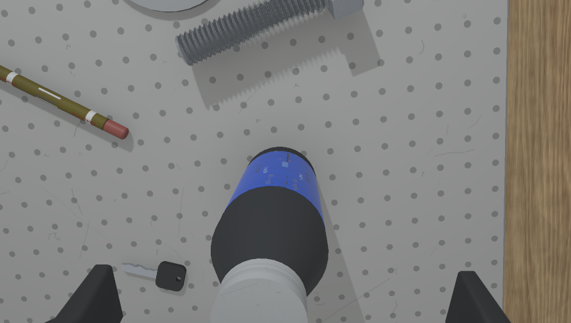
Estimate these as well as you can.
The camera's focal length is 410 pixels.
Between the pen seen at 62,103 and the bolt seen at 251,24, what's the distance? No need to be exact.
13 centimetres

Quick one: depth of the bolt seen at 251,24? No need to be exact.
24 centimetres

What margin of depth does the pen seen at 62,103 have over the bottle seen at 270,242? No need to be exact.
12 centimetres

